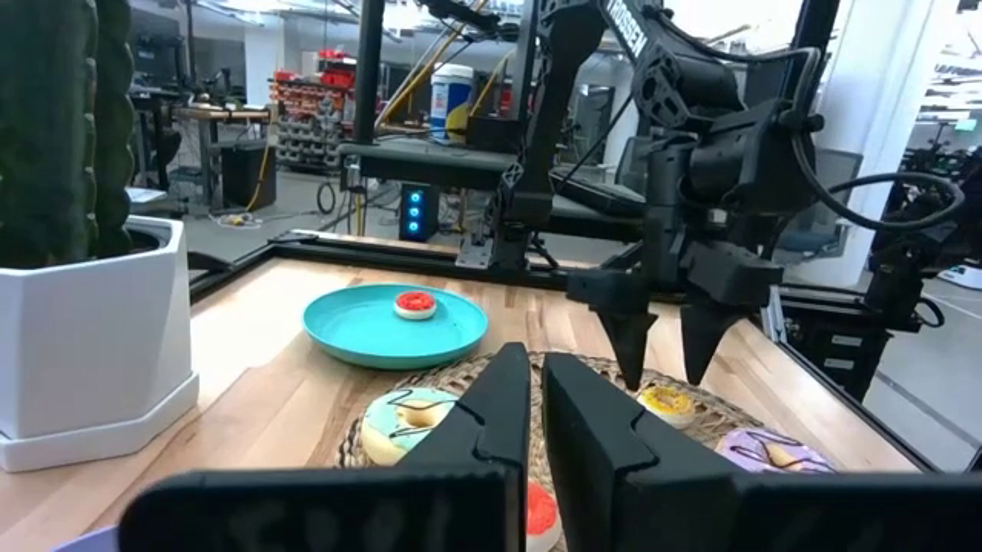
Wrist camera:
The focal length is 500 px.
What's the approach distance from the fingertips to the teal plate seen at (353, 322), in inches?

The teal plate seen at (353, 322) is 12.9 inches ahead.

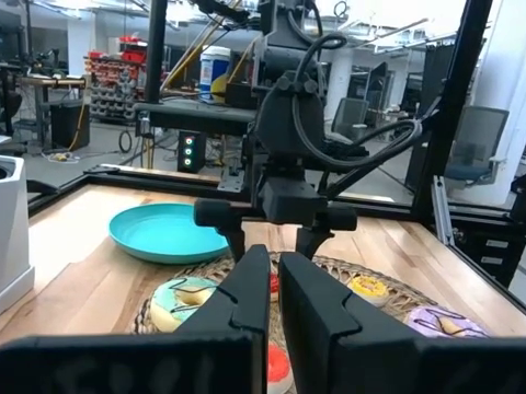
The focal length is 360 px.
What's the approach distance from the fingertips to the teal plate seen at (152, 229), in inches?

The teal plate seen at (152, 229) is 13.2 inches ahead.

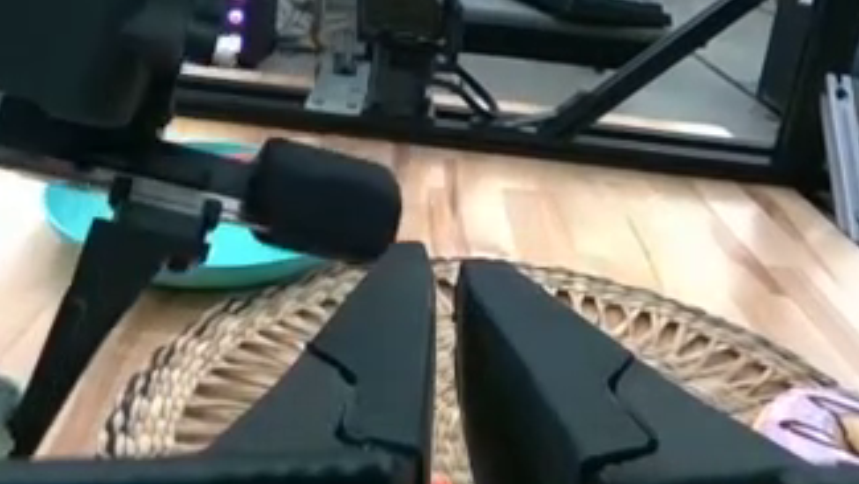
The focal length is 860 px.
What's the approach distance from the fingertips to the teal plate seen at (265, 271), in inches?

The teal plate seen at (265, 271) is 10.6 inches ahead.

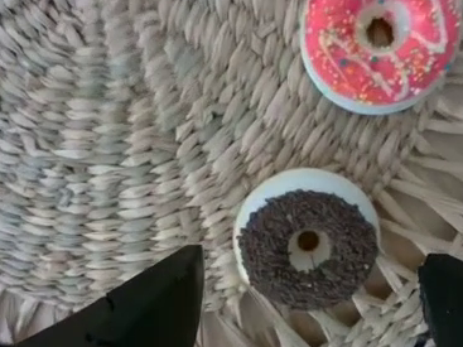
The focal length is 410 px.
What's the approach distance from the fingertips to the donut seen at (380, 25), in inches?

The donut seen at (380, 25) is 1.4 inches ahead.

